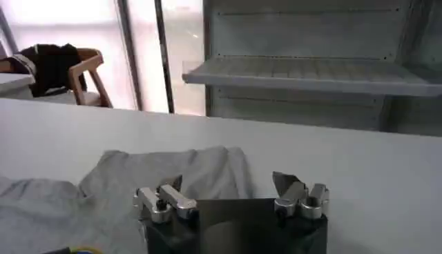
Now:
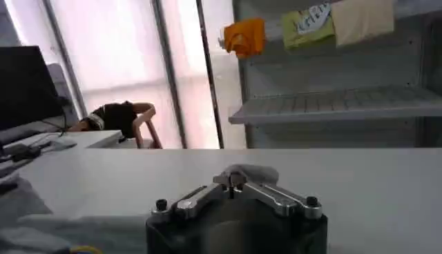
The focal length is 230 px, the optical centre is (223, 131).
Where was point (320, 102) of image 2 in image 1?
[290, 68]
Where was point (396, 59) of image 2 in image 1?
[378, 28]
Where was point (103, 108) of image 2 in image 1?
[35, 48]
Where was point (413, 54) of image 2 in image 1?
[397, 25]
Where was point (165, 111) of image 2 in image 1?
[116, 61]
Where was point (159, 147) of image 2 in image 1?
[108, 105]
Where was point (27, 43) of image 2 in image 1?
out of view
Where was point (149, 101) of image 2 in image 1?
[96, 46]
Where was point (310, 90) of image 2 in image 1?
[281, 54]
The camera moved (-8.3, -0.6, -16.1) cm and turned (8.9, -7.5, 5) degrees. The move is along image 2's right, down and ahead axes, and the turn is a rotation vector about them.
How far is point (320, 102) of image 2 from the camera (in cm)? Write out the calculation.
Same point in image 1: (290, 68)
Lens distortion: small
Without the rotation = (290, 68) rotated by (-8.9, 7.5, -5) degrees = (317, 96)
Parallax in y = 96 - 102 = -6 px, too small to triangulate
Depth by eye ≈ 113.5 cm
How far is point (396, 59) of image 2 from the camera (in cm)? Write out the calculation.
Same point in image 1: (378, 28)
Lens distortion: small
Without the rotation = (378, 28) rotated by (-8.9, 7.5, -5) degrees = (405, 46)
Parallax in y = 46 - 59 = -13 px
Pixels from centre = 46 - 131 = -85 px
Depth = (focal length * move down - pixels from centre * move ahead) / parallax = (230 * (-0.6) - (-85) * (-16.1)) / (-13) = (-138 - 1368.5) / (-13) = -1506.5 / (-13) = 115.9 cm
